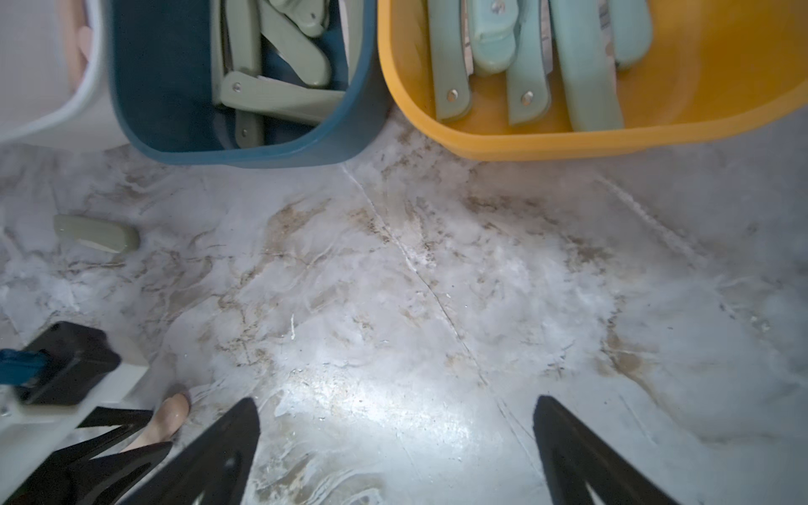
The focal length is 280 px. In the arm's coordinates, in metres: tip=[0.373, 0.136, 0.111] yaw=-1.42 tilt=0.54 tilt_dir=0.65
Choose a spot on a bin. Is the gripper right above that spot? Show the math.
Bin: at (719, 78)
Spot straight below the gripper: (438, 335)
Gap right in the picture ≈ 0.132 m
Gap up in the picture ≈ 0.127 m
Picture right, in the arm's axes = (cos(yaw), sin(yaw)) = (cos(-1.42), sin(-1.42)) = (0.150, -0.989)
Picture up, in the arm's axes = (-sin(yaw), cos(yaw)) = (0.989, 0.150)
Move = gap right · picture right + gap up · picture up = 0.132 · (0.150, -0.989) + 0.127 · (0.989, 0.150) = (0.145, -0.111) m
Goal = tip + move = (0.373, 0.136) + (0.145, -0.111) = (0.518, 0.025) m
Length of the move = √(0.145² + (-0.111)²) = 0.183 m
Lined up (within 0.02 m)? 0.183 ≥ 0.02, so no
